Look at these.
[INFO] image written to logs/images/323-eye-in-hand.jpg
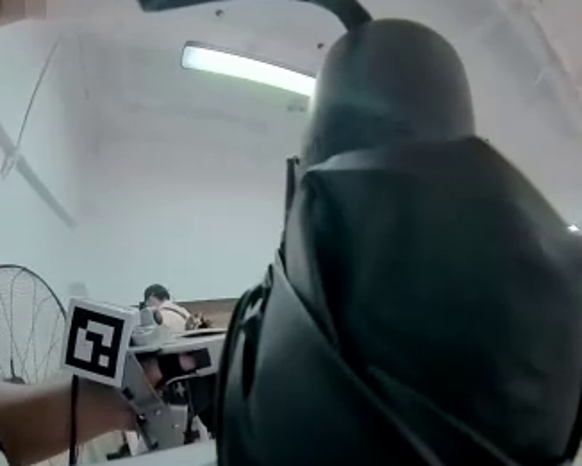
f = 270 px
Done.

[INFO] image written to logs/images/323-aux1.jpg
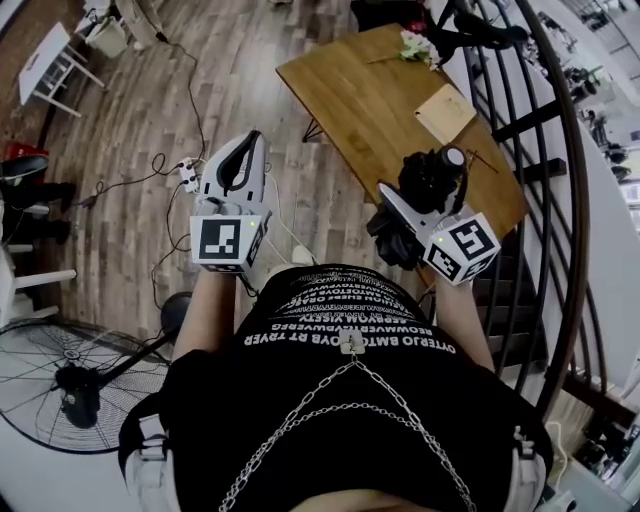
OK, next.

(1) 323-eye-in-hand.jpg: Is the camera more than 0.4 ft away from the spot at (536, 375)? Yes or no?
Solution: No
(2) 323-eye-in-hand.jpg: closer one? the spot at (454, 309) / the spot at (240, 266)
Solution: spot at (454, 309)
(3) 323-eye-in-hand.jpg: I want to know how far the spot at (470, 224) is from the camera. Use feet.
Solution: 0.2
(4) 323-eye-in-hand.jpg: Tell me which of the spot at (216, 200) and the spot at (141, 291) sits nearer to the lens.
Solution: spot at (141, 291)
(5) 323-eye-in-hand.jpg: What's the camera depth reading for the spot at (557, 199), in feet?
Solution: 9.2
